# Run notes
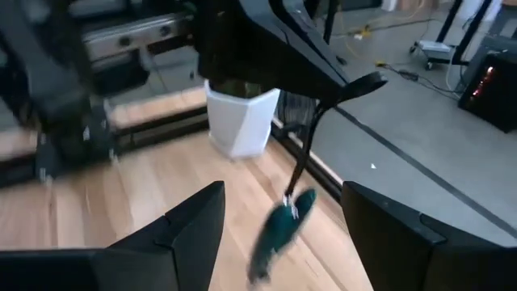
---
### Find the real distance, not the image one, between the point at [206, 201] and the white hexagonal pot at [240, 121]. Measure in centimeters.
37.4

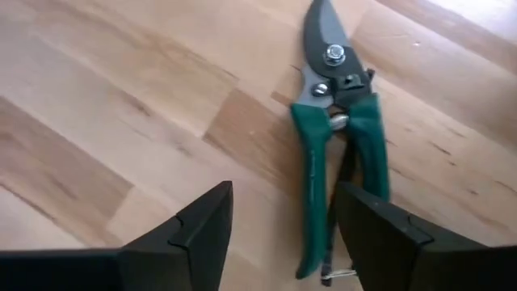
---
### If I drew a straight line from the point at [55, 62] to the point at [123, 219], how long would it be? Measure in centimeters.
11.1

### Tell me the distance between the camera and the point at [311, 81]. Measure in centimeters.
15.3

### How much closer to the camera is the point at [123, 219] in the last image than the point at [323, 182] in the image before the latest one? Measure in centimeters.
32.2

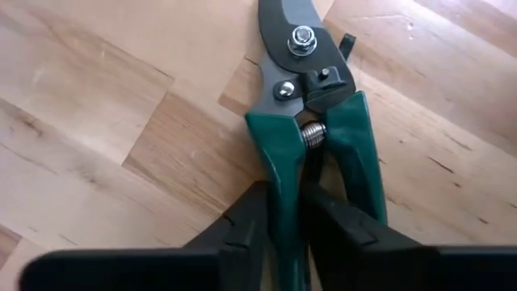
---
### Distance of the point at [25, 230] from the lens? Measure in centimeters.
10.8

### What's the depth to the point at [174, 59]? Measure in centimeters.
11.6

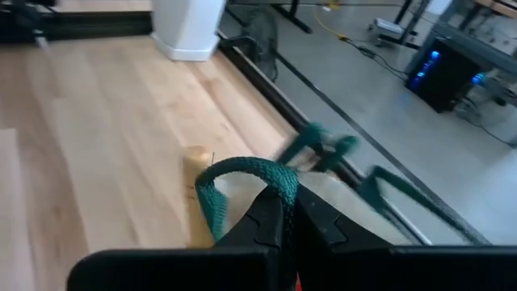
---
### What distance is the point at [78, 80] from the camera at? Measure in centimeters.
41.6

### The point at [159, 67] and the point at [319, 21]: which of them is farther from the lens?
point at [319, 21]

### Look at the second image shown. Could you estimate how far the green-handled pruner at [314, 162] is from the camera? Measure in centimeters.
13.8

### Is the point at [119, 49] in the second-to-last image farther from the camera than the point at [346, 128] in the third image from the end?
No.

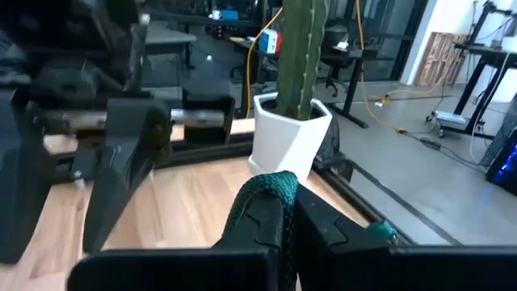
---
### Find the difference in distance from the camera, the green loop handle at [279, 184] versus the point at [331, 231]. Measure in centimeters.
2.9

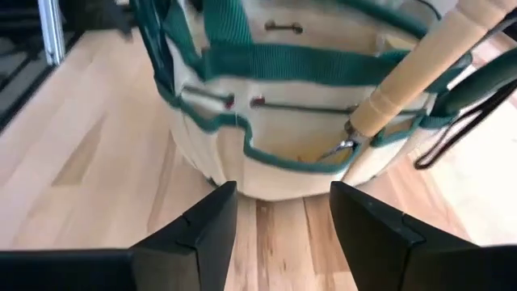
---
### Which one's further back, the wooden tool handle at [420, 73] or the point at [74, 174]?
point at [74, 174]

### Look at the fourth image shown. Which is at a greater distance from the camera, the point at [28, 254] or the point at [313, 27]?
point at [313, 27]

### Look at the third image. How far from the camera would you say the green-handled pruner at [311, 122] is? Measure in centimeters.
10.5

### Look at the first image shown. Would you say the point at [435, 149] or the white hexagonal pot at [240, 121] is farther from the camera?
point at [435, 149]

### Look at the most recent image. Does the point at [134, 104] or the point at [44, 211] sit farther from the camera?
point at [134, 104]

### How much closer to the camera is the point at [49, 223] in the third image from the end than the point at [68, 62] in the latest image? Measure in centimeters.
16.1

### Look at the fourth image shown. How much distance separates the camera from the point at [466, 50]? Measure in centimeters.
220.2

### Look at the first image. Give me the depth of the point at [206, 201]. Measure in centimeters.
8.3

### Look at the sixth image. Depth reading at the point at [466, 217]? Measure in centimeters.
22.5

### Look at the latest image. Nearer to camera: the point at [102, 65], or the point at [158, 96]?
point at [158, 96]

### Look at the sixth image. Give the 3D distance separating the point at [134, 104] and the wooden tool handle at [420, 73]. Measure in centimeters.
33.7

